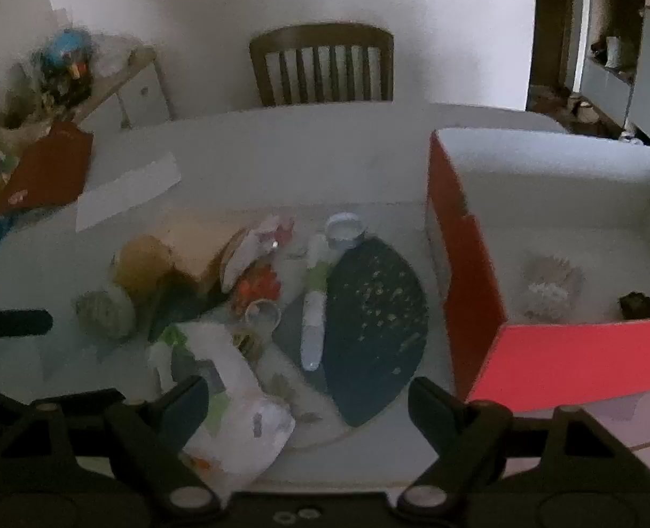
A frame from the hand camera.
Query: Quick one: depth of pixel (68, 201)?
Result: 513mm
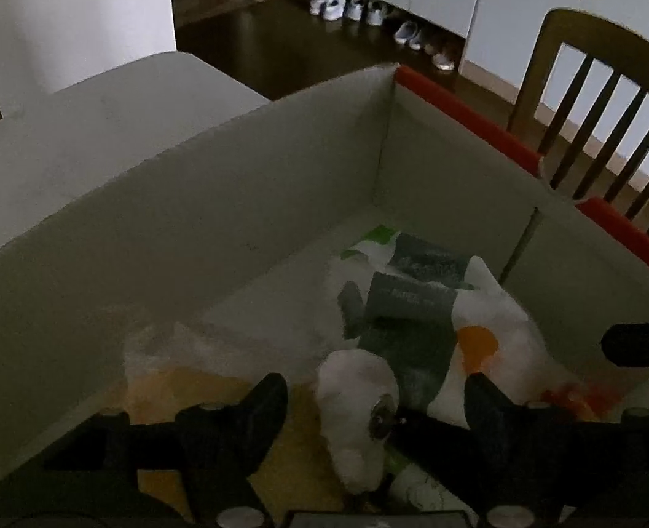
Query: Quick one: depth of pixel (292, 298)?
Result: 257mm
